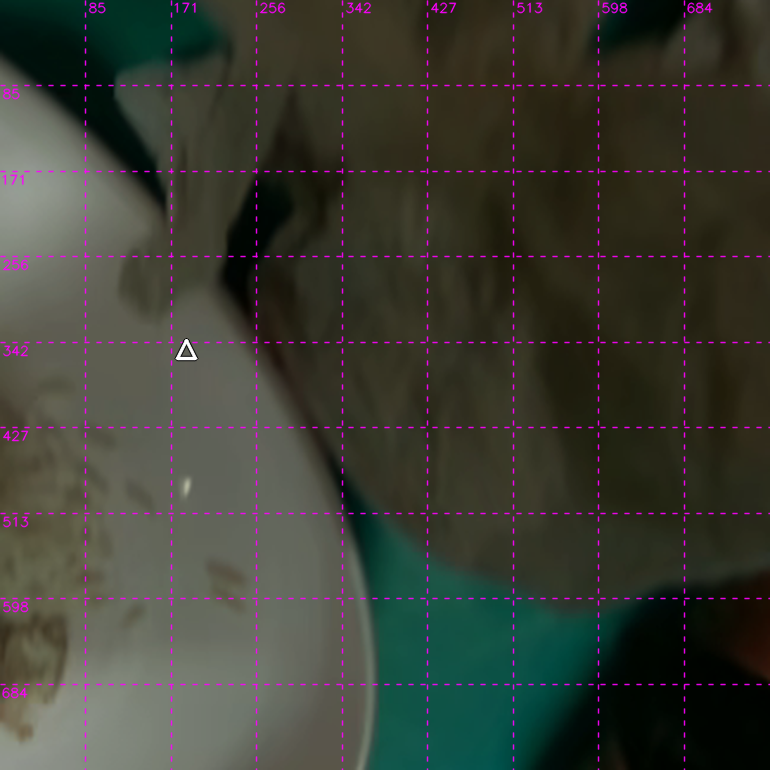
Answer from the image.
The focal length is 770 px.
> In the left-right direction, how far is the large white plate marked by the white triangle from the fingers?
left: 13 mm
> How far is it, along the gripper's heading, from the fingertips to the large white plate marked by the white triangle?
12 mm
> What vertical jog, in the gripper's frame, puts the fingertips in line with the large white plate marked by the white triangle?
up: 35 mm
